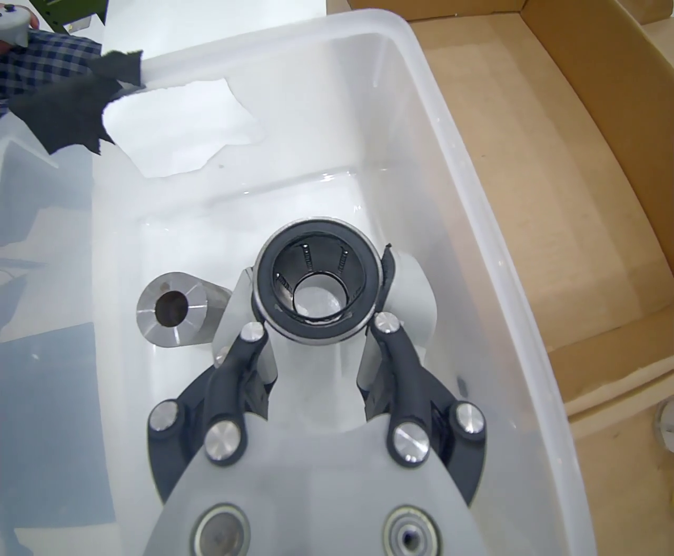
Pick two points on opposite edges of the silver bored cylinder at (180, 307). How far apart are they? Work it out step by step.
Actual size ≈ 3.7 cm
Edges: (165, 347), (193, 276)
Size in pixels = sqrt((193 - 165)^2 + (347 - 276)^2) = 76 px
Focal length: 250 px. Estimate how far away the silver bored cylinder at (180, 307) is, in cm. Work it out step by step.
Depth = focal length * actual size / size in pixels = 250 * 3.7 / 76 = 12.2 cm
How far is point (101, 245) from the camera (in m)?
0.188
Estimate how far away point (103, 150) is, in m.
0.129
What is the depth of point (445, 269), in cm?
10.4
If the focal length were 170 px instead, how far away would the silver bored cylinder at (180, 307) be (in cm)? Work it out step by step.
Depth = focal length * actual size / size in pixels = 170 * 3.7 / 76 = 8.3 cm
